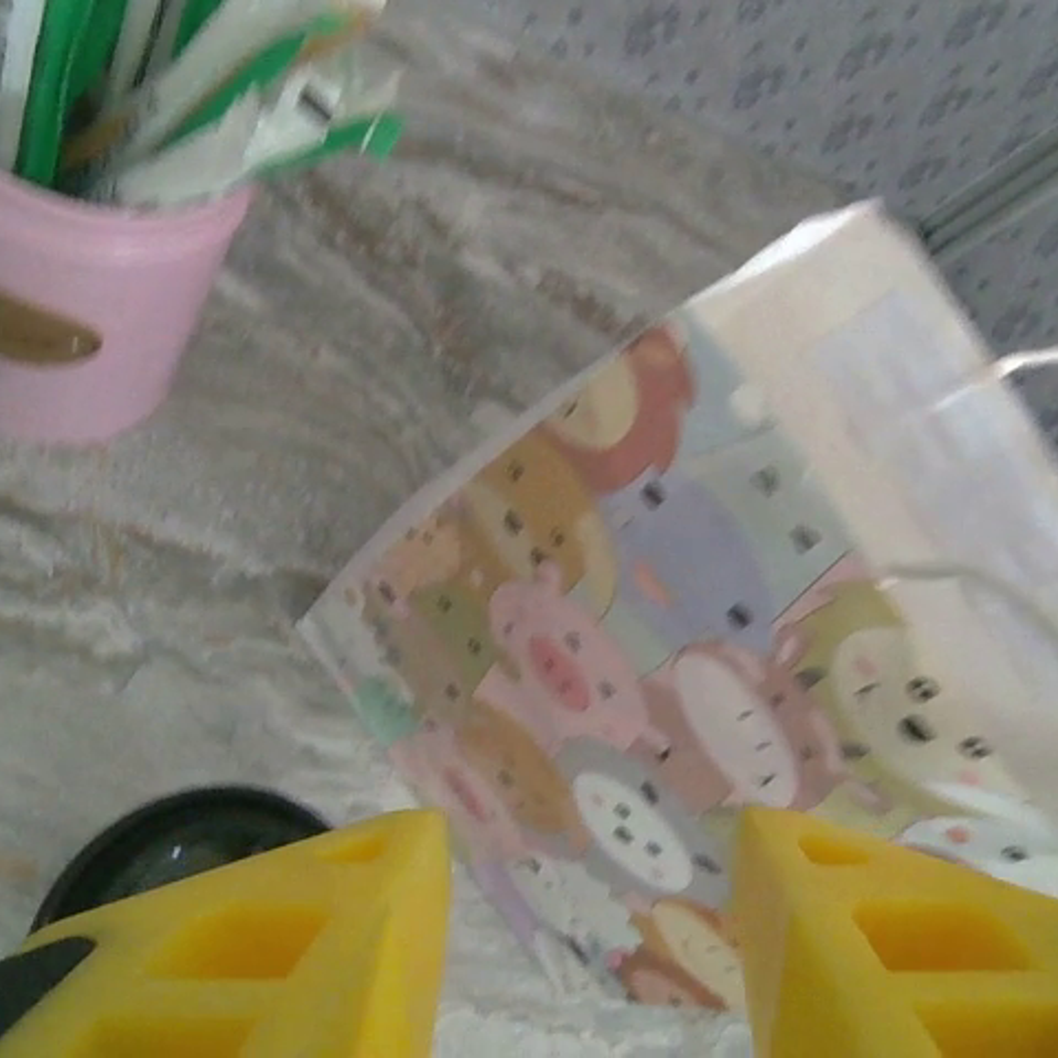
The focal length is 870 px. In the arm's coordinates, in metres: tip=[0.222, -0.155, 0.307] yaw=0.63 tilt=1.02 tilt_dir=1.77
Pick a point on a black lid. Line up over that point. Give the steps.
Black lid: at (195, 832)
Where the gripper would land: (138, 910)
Offset right in the picture ≈ -0.007 m, ignoring height (the point only appears right of the landing spot because of the viewpoint)
Offset up in the picture ≈ 0.018 m
Picture right, in the arm's axes = (cos(yaw), sin(yaw)) = (cos(0.63), sin(0.63)) = (0.808, 0.589)
Picture up, in the arm's axes = (-sin(yaw), cos(yaw)) = (-0.589, 0.808)
Move = offset right × picture right + offset up × picture up = -0.007 × (0.808, 0.589) + 0.018 × (-0.589, 0.808) = (-0.016, 0.010) m
New position = tip + move = (0.222, -0.155) + (-0.016, 0.010) = (0.206, -0.145) m
Distance to move = √((-0.016)² + 0.010²) = 0.019 m
Lined up already (within 0.02 m)? 0.019 < 0.02, so yes
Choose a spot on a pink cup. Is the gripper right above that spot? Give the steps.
Pink cup: at (47, 309)
Where the gripper would land: (138, 910)
Offset right in the picture ≈ -0.077 m
Offset up in the picture ≈ 0.169 m
Picture right, in the arm's axes = (cos(yaw), sin(yaw)) = (cos(0.63), sin(0.63)) = (0.808, 0.589)
Picture up, in the arm's axes = (-sin(yaw), cos(yaw)) = (-0.589, 0.808)
Move = offset right × picture right + offset up × picture up = -0.077 × (0.808, 0.589) + 0.169 × (-0.589, 0.808) = (-0.162, 0.091) m
New position = tip + move = (0.222, -0.155) + (-0.162, 0.091) = (0.060, -0.064) m
Distance to move = √((-0.162)² + 0.091²) = 0.186 m
Lined up (within 0.02 m)? 0.186 ≥ 0.02, so no
